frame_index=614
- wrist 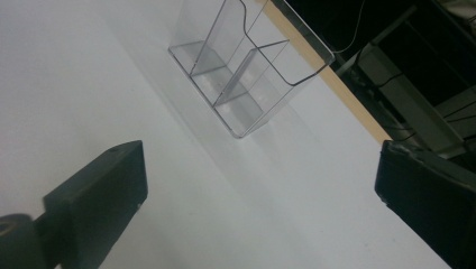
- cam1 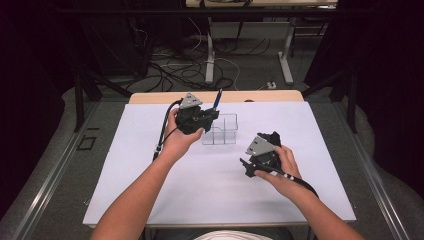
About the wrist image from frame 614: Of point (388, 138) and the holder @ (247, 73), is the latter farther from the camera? no
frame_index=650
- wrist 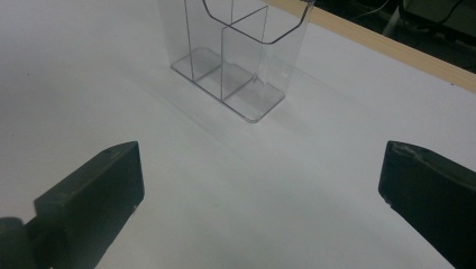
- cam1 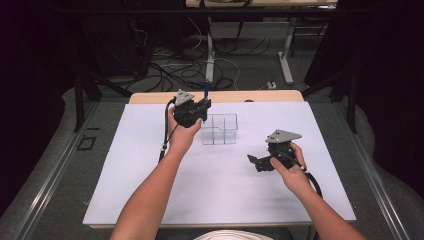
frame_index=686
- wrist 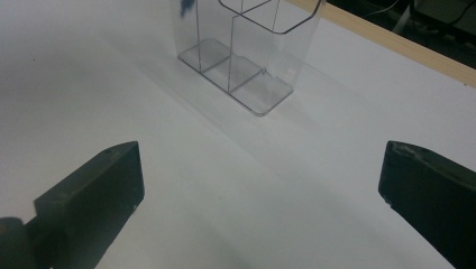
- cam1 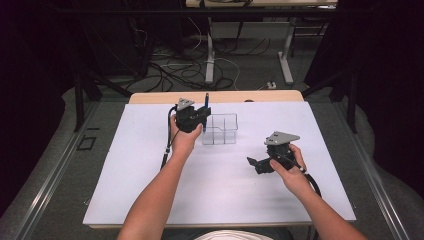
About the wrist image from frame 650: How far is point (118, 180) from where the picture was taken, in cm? ~7.3 cm
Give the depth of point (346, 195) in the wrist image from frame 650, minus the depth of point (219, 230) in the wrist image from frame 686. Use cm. 2.8 cm
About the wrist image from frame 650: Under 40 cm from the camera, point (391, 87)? yes
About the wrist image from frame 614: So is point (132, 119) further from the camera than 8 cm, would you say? yes
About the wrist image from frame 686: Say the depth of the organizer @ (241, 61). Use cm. ~20.1 cm
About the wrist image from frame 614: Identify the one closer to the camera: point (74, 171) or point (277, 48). point (74, 171)
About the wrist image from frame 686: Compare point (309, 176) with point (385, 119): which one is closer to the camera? point (309, 176)
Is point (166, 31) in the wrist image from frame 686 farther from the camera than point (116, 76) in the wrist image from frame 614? yes
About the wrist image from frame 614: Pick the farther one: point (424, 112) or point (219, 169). point (424, 112)
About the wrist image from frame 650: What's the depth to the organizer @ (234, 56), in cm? ~19.3 cm
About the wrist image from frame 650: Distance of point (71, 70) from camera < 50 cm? yes
